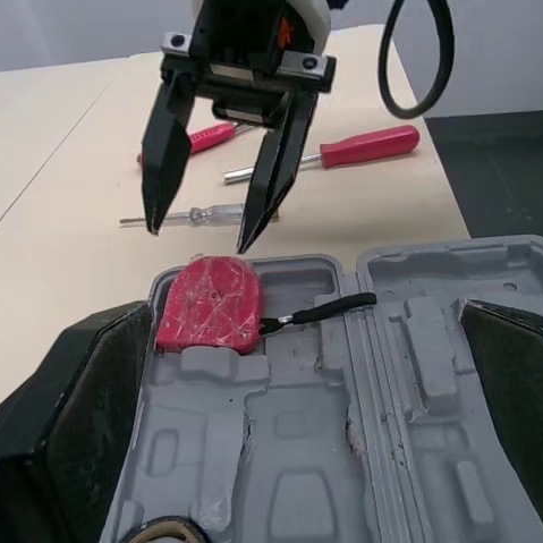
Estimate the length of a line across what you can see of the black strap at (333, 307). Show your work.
Physical size ~ 6.7 cm
Edges: (260, 327), (375, 297)
Apparent size = sqrt((375 - 260)**2 + (327 - 297)**2) = 119 px
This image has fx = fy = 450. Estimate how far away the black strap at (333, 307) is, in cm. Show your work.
Depth = focal length * physical size / apparent size = 450 * 6.7 / 119 = 25.3 cm
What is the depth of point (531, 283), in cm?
25.4
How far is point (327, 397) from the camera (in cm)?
22.4
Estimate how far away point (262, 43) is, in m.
0.17
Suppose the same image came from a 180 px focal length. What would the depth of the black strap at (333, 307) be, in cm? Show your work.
Depth = focal length * physical size / apparent size = 180 * 6.7 / 119 = 10.1 cm
